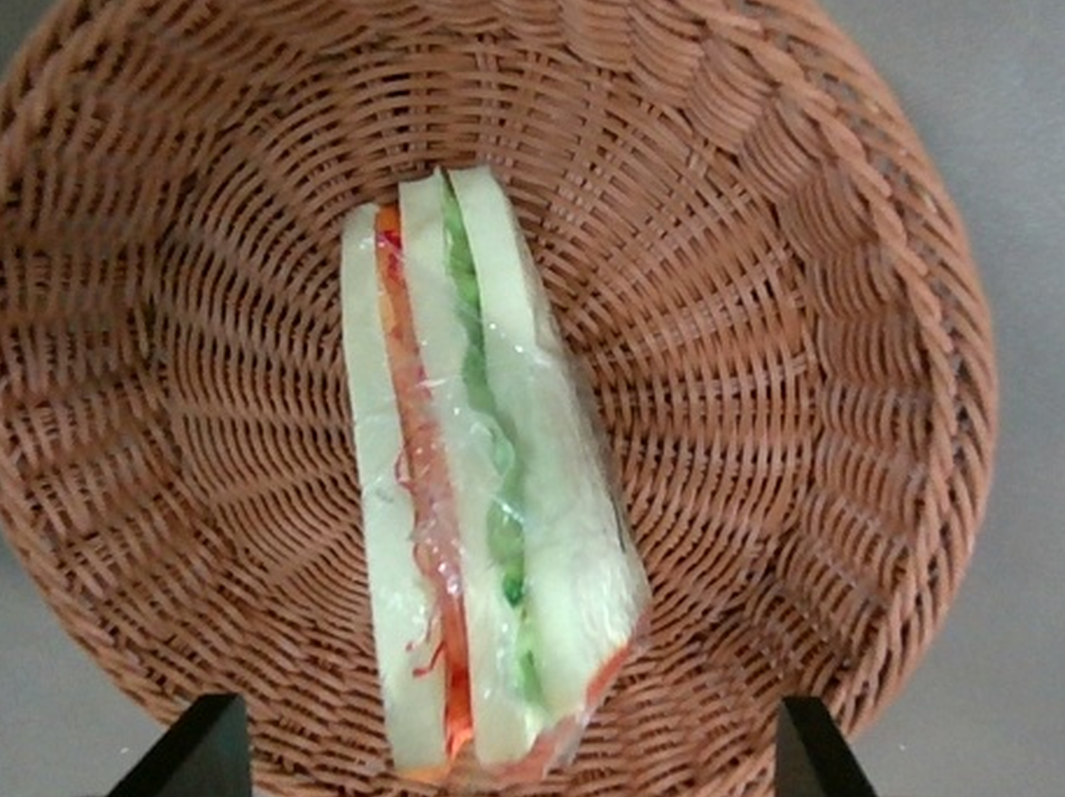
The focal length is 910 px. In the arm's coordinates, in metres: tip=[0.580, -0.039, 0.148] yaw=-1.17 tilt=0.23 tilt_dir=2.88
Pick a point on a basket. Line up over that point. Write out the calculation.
Basket: pixel (343, 24)
Spot straight below the gripper: (559, 585)
Error right in the image ≈ -0.070 m
Error up in the image ≈ 0.123 m
Image right, in the arm's axes = (cos(yaw), sin(yaw)) = (cos(-1.17), sin(-1.17)) = (0.390, -0.921)
Image up, in the arm's axes = (-sin(yaw), cos(yaw)) = (0.921, 0.390)
Move = error right · image right + error up · image up = -0.070 · (0.390, -0.921) + 0.123 · (0.921, 0.390) = (0.086, 0.112) m
Target = tip + move = (0.580, -0.039) + (0.086, 0.112) = (0.666, 0.073) m
Length of the move = √(0.086² + 0.112²) = 0.141 m
Lined up before moving (within 0.02 m)? 0.141 ≥ 0.02, so no
